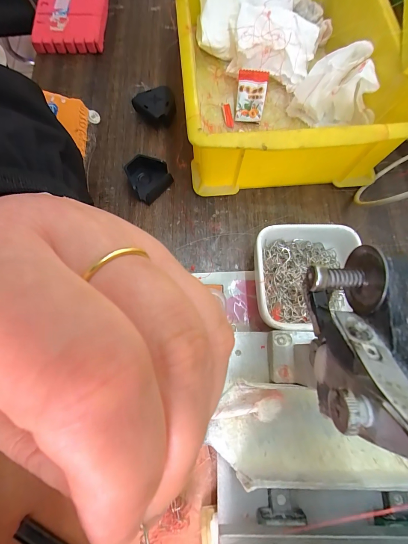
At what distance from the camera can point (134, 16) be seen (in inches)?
12.77

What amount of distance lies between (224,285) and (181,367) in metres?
0.173

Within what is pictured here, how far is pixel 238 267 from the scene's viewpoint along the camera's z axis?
0.231m

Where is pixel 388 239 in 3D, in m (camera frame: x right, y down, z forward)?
(0.169, -0.030, 0.242)

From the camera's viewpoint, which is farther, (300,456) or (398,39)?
(398,39)

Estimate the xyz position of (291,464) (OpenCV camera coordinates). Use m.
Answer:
(0.054, 0.120, 0.164)

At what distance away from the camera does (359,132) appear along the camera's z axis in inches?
7.21

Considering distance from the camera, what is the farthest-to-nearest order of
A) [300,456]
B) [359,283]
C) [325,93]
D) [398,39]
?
1. [325,93]
2. [398,39]
3. [300,456]
4. [359,283]

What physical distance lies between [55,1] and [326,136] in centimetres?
35.5

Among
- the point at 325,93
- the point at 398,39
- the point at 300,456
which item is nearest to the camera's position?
the point at 300,456

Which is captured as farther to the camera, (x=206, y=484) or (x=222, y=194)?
(x=222, y=194)

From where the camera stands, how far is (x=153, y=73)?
0.299m

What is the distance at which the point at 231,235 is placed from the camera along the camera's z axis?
9.41 inches

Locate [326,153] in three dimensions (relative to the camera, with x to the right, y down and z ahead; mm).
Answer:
(92, -88, 196)

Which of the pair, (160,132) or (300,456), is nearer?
(300,456)

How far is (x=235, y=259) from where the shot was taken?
0.765 ft

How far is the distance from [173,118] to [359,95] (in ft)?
0.561

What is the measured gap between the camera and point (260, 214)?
0.810 ft

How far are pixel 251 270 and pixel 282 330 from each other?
0.063 m

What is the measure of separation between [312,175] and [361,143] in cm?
5.1

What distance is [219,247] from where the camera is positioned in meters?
0.236

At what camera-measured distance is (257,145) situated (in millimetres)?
179

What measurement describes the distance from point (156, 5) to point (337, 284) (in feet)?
1.375
